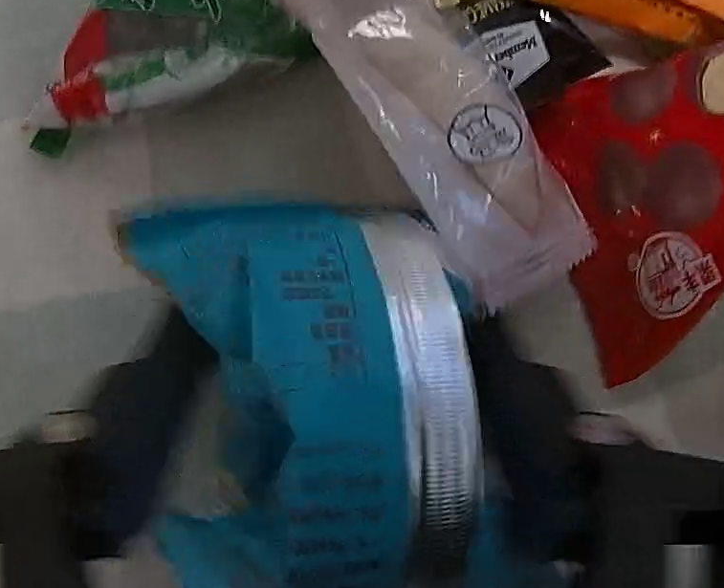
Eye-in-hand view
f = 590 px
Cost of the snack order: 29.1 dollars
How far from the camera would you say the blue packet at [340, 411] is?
About 77 mm from the camera.
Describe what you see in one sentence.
A dark two-fingered gripper is at a crinkled blue packet with a silvery strip, with pale pink, red, green and black packaging lying nearby on a light surface.
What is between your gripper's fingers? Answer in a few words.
A blue packet
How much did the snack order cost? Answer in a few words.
29.1 dollars
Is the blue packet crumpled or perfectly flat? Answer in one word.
Crumpled
